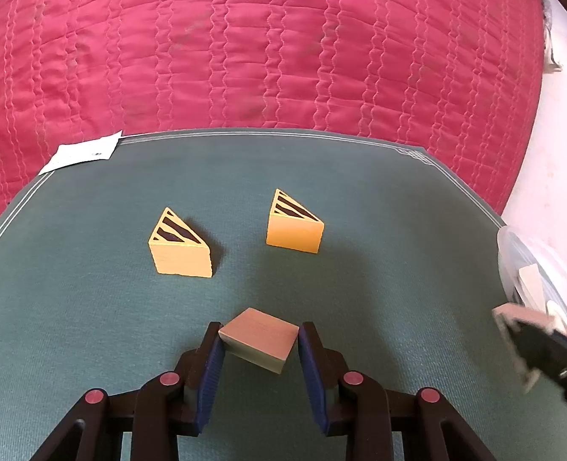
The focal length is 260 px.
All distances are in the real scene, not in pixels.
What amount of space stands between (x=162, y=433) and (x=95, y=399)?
0.094 ft

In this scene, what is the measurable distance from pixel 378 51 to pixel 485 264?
43.2cm

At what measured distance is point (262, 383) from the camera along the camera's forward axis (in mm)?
120

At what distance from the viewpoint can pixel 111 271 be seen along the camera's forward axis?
16.4 centimetres

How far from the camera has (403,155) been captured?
1.517ft

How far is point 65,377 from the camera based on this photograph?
9.4 centimetres

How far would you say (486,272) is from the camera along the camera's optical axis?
0.728ft

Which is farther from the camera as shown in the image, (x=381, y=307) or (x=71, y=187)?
(x=71, y=187)

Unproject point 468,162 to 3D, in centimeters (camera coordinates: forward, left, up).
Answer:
(57.9, -51.6, 20.3)

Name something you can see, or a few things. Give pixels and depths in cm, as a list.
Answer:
- tan wooden block (260, 339): 9.9 cm

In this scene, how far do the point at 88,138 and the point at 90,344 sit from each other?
0.471 m

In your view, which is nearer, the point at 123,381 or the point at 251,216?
the point at 123,381

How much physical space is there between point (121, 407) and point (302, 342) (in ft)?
0.243

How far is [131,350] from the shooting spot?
4.74 inches

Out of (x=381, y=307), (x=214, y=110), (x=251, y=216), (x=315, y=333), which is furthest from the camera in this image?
(x=214, y=110)

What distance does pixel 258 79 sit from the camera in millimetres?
423

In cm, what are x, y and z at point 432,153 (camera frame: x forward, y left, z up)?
(55.7, -37.1, 20.0)

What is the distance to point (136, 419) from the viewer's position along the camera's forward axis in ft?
0.160
